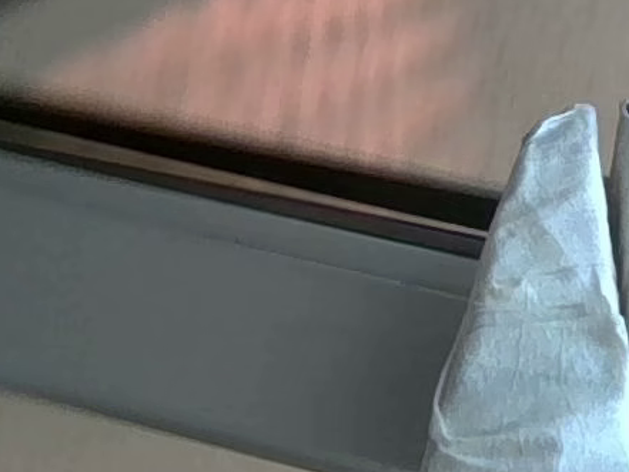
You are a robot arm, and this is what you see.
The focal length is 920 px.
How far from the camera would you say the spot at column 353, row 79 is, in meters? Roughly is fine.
0.41 meters.
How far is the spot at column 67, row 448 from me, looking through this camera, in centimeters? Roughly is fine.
47 centimeters.
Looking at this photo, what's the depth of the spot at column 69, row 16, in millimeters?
455 millimeters.
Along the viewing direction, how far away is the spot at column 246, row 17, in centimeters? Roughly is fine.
43 centimeters.
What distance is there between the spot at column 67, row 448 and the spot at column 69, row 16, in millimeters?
202 millimeters.
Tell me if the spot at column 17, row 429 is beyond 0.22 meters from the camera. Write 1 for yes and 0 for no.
1
